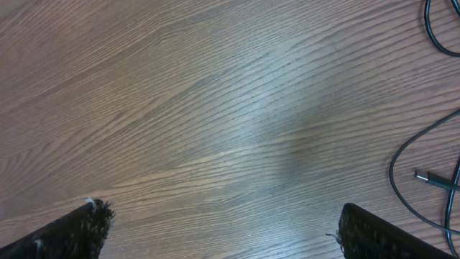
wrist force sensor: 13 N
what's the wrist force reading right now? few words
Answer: 13 N at the wrist
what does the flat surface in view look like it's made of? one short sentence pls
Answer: It looks like wood or a wood-grain laminate.
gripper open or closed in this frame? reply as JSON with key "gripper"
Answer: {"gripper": "open"}
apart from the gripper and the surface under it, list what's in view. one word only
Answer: cables
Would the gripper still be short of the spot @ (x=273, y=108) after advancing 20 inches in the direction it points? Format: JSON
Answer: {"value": false}
